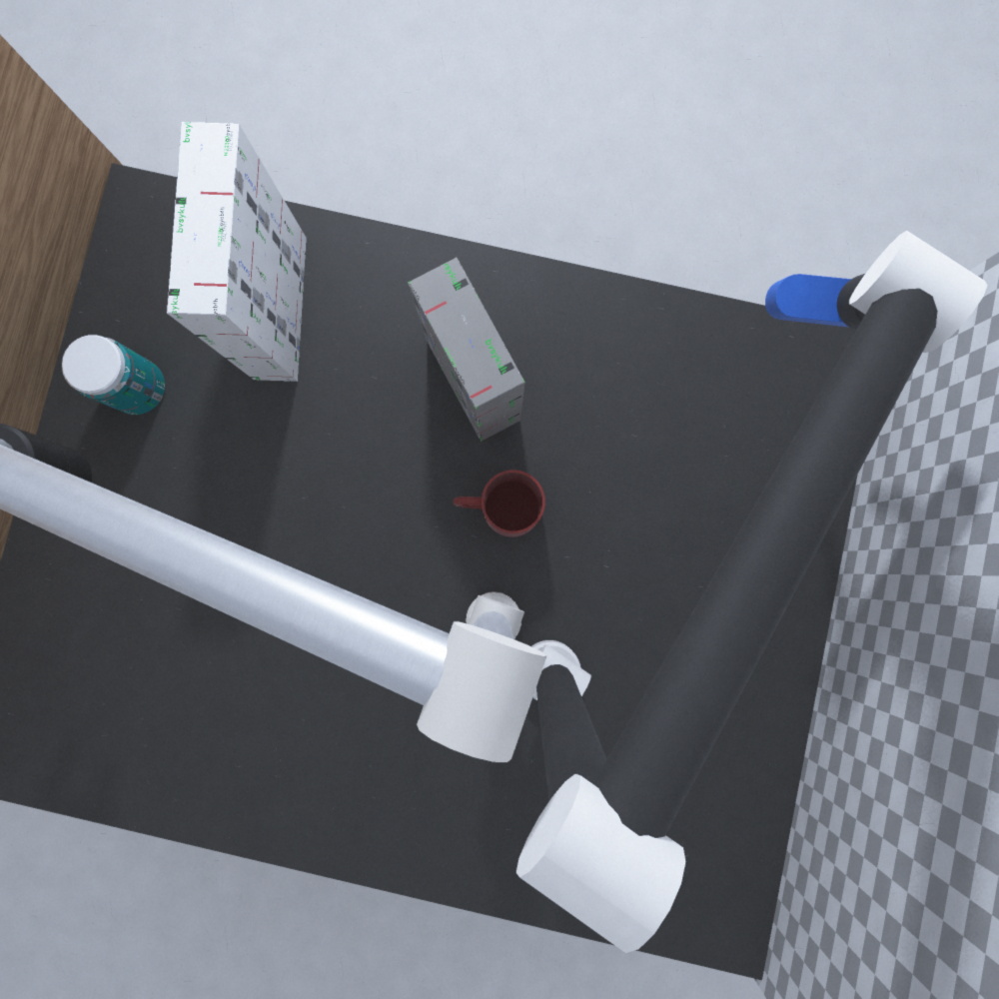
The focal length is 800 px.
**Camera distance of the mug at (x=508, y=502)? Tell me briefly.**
Depth: 105.5 centimetres.

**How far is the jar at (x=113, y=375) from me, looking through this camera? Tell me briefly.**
Its depth is about 94.7 centimetres.

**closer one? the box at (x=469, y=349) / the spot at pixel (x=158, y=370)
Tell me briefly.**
The nearer one is the box at (x=469, y=349).

